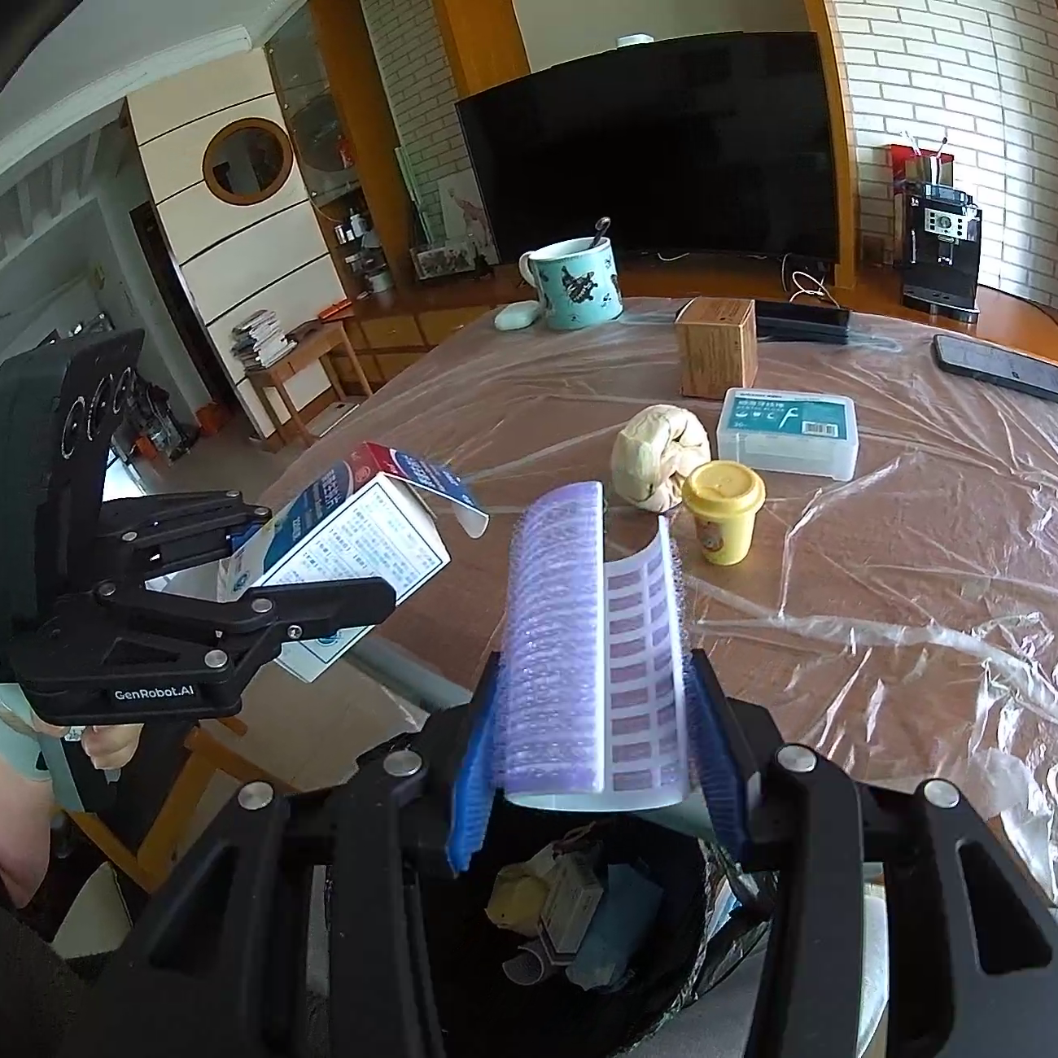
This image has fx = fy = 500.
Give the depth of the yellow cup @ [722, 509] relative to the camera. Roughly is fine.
Roughly 20 cm.

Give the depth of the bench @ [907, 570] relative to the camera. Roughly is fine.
Roughly 21 cm.

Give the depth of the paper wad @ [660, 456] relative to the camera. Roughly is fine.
Roughly 24 cm.

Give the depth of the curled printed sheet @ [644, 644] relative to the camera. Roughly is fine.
Roughly 10 cm.

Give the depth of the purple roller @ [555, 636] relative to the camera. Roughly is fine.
Roughly 10 cm.

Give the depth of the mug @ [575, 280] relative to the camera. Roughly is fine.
Roughly 43 cm.

